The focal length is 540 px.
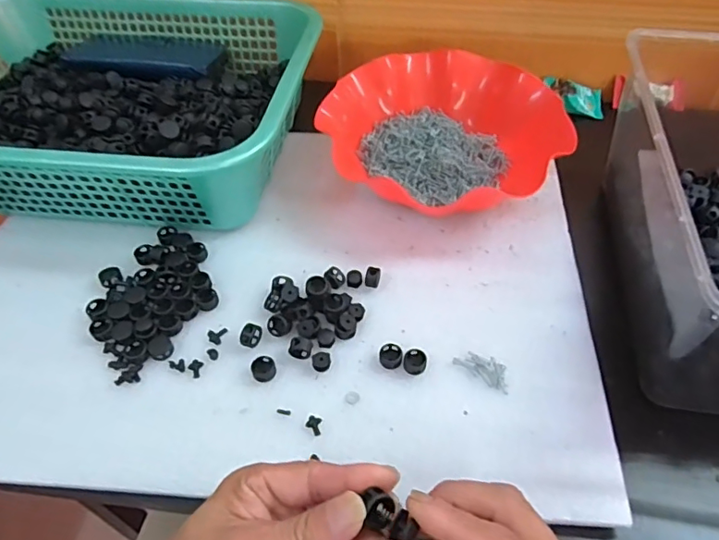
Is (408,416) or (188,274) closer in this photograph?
(408,416)

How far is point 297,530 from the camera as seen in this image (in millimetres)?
251

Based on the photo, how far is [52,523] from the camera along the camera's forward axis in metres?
1.159

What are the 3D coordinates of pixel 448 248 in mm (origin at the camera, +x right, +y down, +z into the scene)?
(80, -19, 477)

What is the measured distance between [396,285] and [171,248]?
0.199 metres

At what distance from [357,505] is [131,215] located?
349mm

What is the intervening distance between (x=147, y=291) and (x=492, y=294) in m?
0.283

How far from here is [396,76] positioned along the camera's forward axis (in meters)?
0.572

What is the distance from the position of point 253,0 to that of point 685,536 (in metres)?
0.621

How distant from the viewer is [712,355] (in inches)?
12.49

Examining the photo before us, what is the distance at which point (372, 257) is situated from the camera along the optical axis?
1.550 ft

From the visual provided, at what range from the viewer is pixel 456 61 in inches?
22.41

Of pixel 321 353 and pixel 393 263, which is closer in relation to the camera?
pixel 321 353

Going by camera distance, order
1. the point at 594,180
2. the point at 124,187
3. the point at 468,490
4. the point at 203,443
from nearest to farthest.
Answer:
1. the point at 468,490
2. the point at 203,443
3. the point at 124,187
4. the point at 594,180

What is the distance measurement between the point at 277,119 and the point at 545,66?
359 mm

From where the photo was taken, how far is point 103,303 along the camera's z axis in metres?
0.443

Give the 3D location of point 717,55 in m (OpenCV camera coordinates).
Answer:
(0.413, -0.246, 0.596)

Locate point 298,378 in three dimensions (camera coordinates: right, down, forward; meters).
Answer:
(-0.044, 0.080, 0.400)

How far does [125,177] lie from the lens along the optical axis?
1.429 feet

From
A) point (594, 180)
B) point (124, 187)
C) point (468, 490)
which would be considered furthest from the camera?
point (594, 180)

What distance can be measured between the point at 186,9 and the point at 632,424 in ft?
2.002

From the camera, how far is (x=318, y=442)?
1.216ft

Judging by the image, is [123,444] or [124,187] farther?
[124,187]
